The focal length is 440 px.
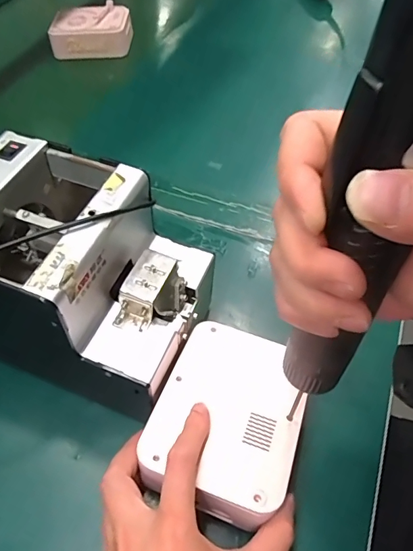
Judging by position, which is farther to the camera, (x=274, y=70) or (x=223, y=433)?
(x=274, y=70)

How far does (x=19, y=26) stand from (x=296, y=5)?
535mm

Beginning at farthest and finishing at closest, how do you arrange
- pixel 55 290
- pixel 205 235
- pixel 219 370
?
pixel 205 235, pixel 219 370, pixel 55 290

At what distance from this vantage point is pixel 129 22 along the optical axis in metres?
0.75

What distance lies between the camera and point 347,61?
0.77 m

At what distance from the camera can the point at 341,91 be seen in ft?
2.54

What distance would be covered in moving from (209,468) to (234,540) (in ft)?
0.24

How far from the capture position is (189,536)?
0.779 feet

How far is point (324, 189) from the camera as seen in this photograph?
16.3 centimetres

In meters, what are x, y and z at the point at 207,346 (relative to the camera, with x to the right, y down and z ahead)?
(0.000, 0.056, 0.344)

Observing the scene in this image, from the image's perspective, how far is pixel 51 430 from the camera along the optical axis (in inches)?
13.55

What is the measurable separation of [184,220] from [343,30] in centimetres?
52.4

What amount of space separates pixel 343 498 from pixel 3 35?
3.012ft

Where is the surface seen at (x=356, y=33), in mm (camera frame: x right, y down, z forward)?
(253, -409, 759)

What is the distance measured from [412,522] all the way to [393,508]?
0.76 inches

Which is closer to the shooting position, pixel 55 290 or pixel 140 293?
pixel 55 290

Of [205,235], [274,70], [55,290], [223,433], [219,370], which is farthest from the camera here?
[274,70]

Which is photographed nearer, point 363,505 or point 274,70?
point 363,505

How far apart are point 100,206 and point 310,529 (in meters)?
0.26

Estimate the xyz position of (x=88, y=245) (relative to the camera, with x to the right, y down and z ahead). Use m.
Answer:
(-0.075, -0.019, 0.275)

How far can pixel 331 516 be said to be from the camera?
0.30 m

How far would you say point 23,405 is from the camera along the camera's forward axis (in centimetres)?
35.3

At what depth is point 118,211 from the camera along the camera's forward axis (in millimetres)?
289
